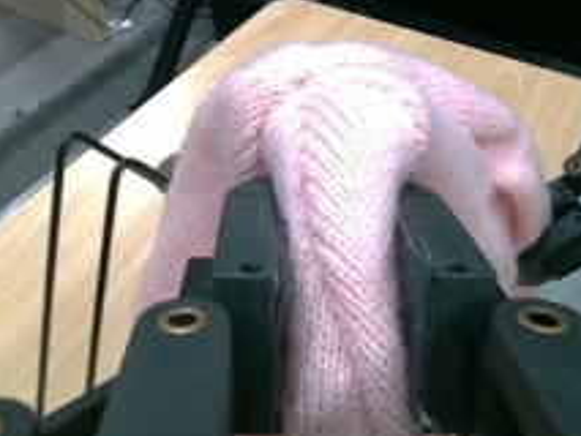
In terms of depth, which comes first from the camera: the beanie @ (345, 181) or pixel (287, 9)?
the beanie @ (345, 181)
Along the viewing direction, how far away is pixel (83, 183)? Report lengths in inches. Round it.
It's roughly 17 inches from the lens.
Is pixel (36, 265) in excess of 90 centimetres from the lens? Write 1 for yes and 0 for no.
0
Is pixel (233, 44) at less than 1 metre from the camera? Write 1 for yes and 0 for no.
1
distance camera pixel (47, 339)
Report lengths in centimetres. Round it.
Close to 34 centimetres.
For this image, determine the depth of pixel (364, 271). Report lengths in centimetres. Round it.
It's 9 centimetres away.
